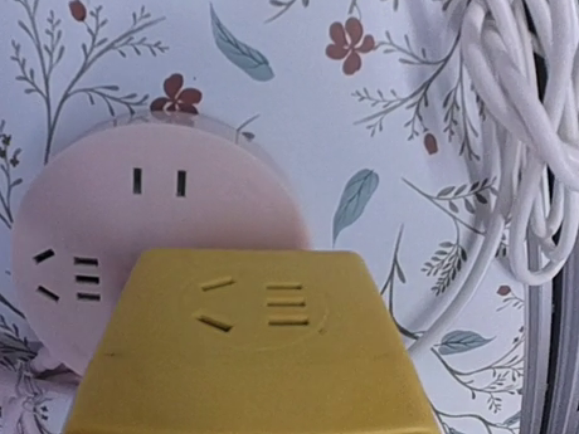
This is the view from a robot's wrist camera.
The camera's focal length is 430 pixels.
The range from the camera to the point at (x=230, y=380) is 6.4 centimetres.
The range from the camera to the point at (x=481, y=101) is 15.6 centimetres.
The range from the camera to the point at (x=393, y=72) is 14.6 centimetres.
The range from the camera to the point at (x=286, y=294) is 8.8 centimetres.
